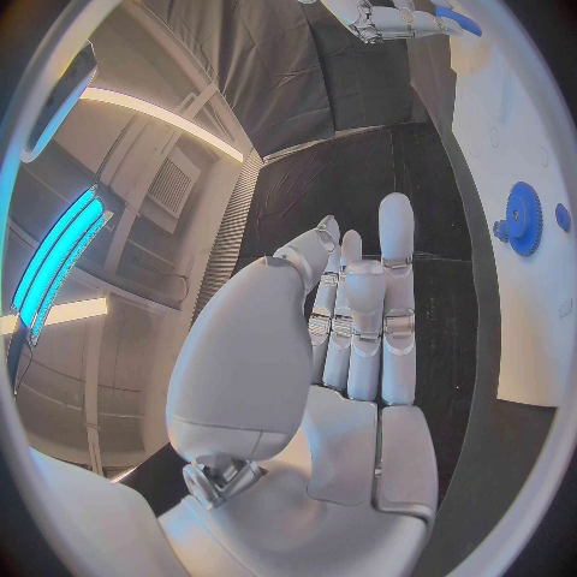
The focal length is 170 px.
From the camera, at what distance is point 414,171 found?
64.0cm

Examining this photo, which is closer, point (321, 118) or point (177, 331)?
point (321, 118)

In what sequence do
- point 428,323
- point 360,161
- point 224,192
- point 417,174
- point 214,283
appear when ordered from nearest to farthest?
point 428,323
point 417,174
point 360,161
point 214,283
point 224,192

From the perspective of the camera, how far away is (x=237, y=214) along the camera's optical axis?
1199 mm

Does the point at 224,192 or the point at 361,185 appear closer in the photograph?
the point at 361,185

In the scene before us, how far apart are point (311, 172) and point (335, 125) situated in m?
0.392

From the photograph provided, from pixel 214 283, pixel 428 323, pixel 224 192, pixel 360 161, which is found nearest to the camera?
pixel 428 323

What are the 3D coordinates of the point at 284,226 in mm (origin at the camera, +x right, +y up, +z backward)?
(-41, 297, -924)

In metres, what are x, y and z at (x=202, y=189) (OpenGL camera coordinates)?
(-1.018, 0.928, -1.576)

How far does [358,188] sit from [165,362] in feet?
5.995

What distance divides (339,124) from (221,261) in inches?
46.35

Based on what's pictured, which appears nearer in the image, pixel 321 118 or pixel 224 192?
pixel 321 118

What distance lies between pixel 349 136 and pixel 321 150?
8.57 inches

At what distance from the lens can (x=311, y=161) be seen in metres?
0.978

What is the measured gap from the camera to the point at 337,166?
870mm

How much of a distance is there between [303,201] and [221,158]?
1.563 meters

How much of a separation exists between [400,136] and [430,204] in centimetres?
46.8

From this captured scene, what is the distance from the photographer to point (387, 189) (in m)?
0.687

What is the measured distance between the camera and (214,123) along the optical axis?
141.8cm

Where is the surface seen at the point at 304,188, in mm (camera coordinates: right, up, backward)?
(83, 507, -936)

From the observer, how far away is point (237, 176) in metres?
1.417

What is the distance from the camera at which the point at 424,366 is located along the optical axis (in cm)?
47.2

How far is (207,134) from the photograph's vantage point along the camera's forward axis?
1.062 meters
